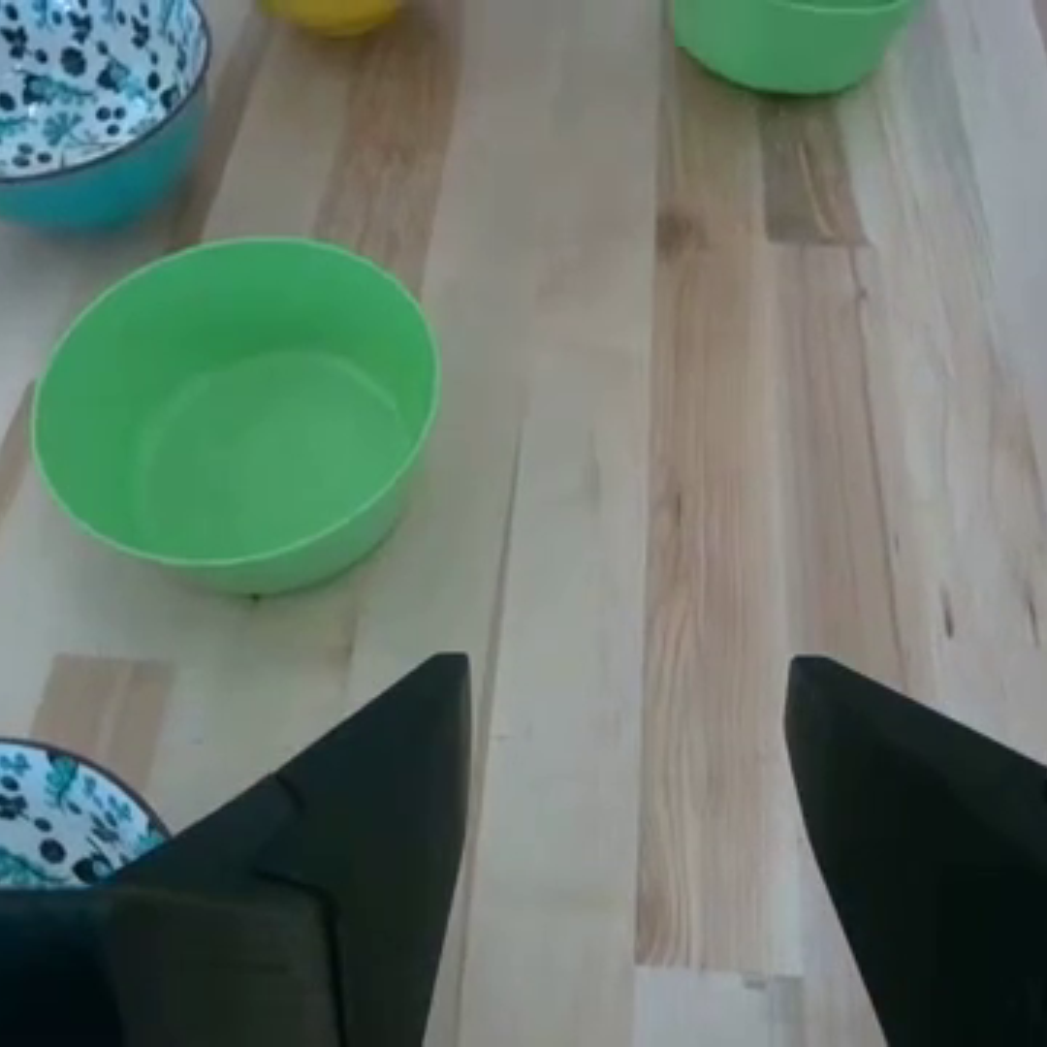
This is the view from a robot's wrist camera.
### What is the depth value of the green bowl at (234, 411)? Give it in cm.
32.3 cm

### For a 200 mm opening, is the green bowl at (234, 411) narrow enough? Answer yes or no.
yes

